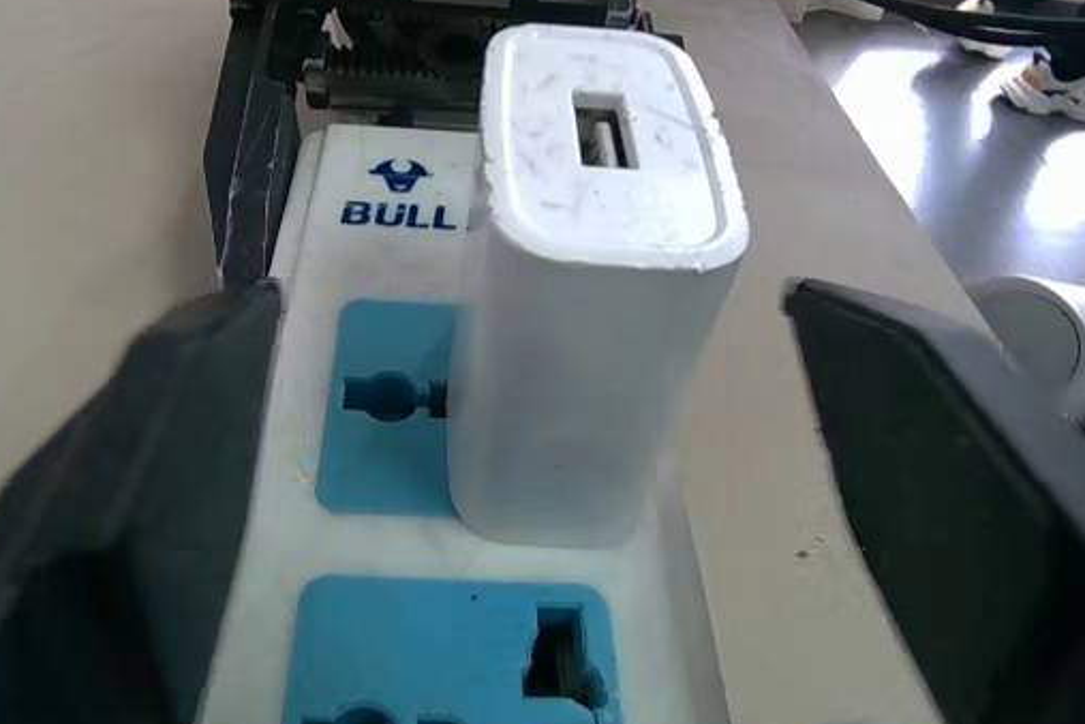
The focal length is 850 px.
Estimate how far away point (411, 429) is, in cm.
11.1
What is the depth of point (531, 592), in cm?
9.6
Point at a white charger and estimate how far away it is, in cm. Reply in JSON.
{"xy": [606, 240], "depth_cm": 7.3}
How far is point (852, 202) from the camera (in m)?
0.212
